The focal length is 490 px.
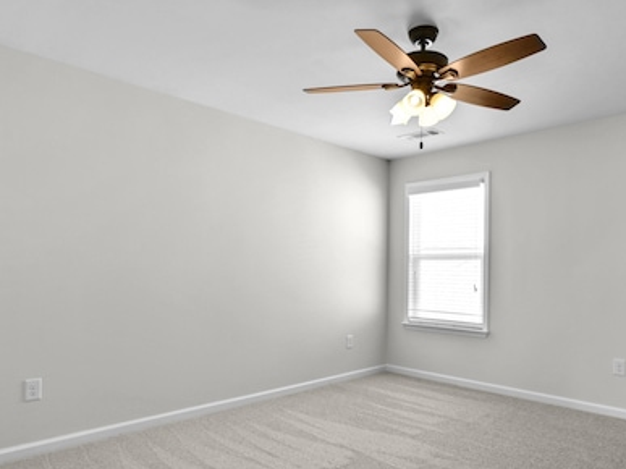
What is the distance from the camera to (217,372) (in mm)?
3746

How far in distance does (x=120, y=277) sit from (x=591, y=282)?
11.5ft

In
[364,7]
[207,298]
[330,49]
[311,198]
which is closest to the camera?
[364,7]

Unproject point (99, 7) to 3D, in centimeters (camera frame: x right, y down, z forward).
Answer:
(-100, -106, 247)

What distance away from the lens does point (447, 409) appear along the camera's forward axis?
3.70 metres

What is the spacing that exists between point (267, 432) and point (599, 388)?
2.60 metres

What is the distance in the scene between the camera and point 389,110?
368 centimetres

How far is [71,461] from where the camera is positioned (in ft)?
9.11

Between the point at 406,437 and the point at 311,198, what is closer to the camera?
the point at 406,437

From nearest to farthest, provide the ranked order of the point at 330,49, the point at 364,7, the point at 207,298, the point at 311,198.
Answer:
1. the point at 364,7
2. the point at 330,49
3. the point at 207,298
4. the point at 311,198

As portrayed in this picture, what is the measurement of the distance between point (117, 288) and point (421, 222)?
9.74ft

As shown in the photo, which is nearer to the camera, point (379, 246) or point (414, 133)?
point (414, 133)

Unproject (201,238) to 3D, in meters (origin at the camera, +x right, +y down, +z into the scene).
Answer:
(-0.82, 0.04, 3.72)

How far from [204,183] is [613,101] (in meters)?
3.01

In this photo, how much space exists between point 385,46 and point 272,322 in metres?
2.65

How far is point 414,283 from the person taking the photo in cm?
495

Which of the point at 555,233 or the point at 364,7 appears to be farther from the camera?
the point at 555,233

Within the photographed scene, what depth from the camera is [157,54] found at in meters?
2.94

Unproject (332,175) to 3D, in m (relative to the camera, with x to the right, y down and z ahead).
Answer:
(0.20, -0.55, 4.69)

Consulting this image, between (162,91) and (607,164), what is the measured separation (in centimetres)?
335

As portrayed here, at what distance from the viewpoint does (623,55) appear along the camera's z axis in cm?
267

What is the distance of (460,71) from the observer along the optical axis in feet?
7.44

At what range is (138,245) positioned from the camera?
11.1 ft
